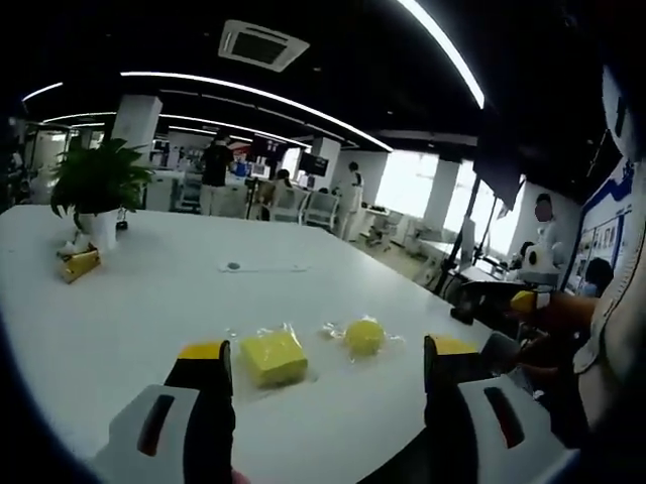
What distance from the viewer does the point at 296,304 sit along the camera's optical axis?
0.506 meters

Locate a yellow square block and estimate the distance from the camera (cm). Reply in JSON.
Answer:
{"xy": [275, 357], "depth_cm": 27.7}

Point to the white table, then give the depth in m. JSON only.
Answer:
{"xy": [151, 303], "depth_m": 0.315}

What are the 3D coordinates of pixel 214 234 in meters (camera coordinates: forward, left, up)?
(0.790, 0.463, 0.032)

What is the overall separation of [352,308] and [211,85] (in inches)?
206.83

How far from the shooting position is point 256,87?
3119mm

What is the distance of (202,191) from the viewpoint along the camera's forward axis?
248.6 centimetres

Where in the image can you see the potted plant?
(98,187)

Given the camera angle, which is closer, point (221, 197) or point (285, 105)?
point (221, 197)

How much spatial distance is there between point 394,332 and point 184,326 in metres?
0.470

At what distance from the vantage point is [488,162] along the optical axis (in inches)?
25.29

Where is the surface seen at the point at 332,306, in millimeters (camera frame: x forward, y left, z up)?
(540, -14, -166)

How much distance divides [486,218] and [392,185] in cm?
276.7

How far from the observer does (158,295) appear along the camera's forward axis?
1.128 feet

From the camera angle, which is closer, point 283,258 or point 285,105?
point 283,258

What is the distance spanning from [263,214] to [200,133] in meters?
4.610

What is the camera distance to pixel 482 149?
60.7cm

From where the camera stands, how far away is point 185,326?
0.307 m

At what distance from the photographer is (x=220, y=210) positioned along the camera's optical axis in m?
2.859

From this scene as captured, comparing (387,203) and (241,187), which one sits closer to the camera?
(241,187)
